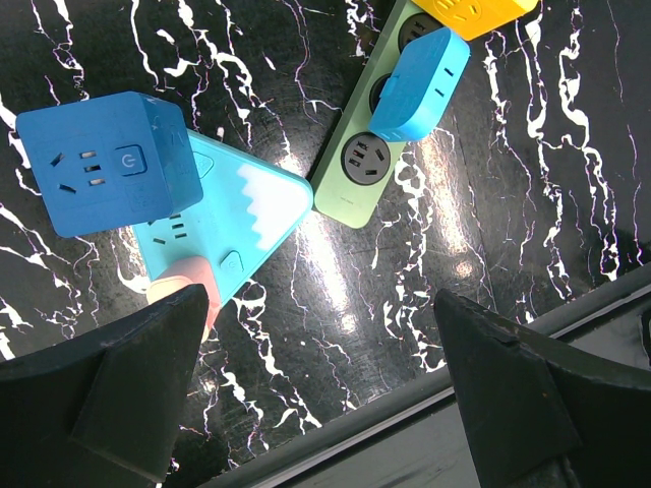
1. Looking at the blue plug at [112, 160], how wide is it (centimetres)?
7.8 centimetres
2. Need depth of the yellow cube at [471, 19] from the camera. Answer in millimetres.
252 millimetres
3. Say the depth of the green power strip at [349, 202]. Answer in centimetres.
28.2 centimetres
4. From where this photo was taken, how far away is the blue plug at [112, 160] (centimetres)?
18.1 centimetres
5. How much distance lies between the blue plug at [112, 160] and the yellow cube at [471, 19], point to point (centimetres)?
23.0 centimetres
